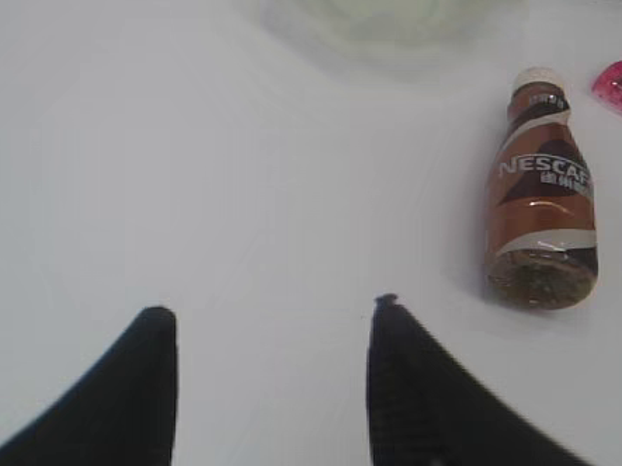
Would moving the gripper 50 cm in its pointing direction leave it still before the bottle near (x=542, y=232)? no
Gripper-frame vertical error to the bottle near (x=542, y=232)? down 8.4 cm
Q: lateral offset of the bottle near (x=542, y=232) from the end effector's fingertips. right 14.2 cm
